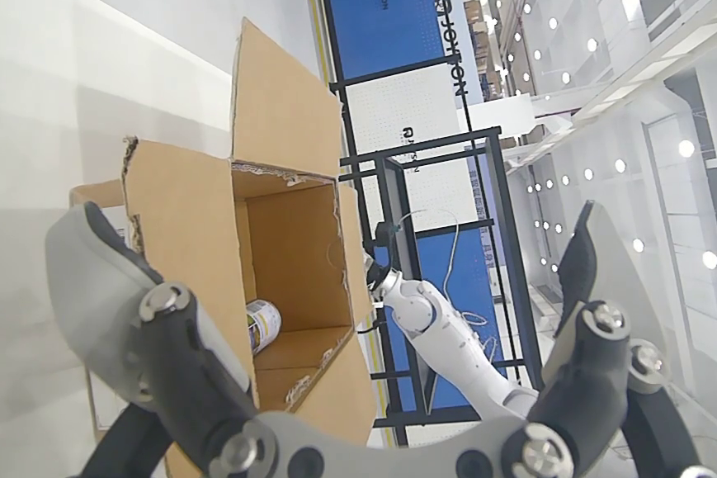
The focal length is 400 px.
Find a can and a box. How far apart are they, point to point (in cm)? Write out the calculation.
Can: at (262, 317), depth ≈ 51.1 cm
Box: at (266, 223), depth ≈ 62.6 cm
Offset in the image plane ≈ 11.7 cm
Depth offset = 62.6 − 51.1 = 11.5 cm
Straight-line distance = √(offset in the image plane² + depth offset²) = √(11.7² + 11.5²) = 16.4 cm
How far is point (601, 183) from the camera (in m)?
5.676
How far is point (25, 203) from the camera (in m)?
0.300
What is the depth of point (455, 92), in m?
3.365
